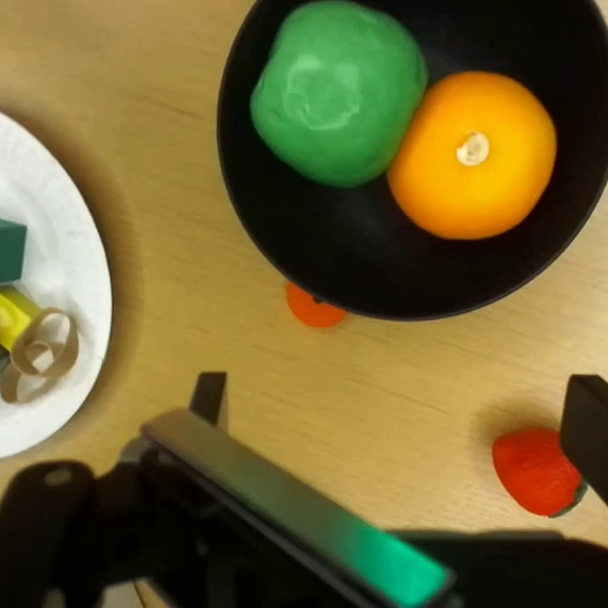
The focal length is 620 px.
**Does the orange at (470, 167) surpass 15 cm in width? Reply YES or NO.**
NO

**need distance the black bowl at (335, 237) to the orange at (470, 167)
(in cm)**
8.9 cm

